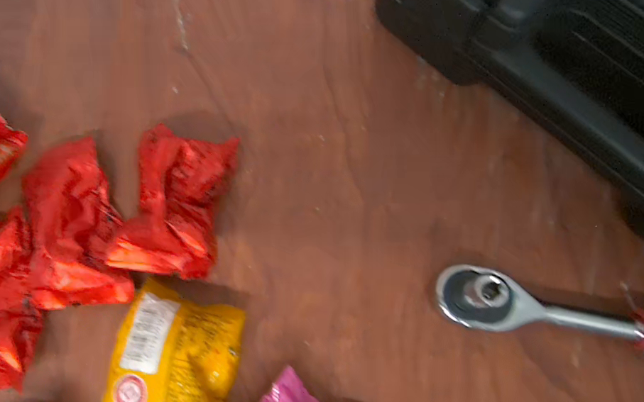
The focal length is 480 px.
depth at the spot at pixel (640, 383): 26.6 centimeters
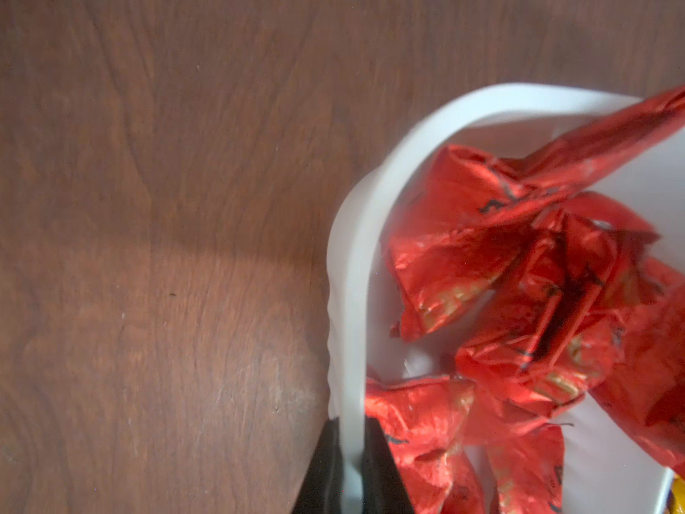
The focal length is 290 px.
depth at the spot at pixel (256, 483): 16.8 centimeters
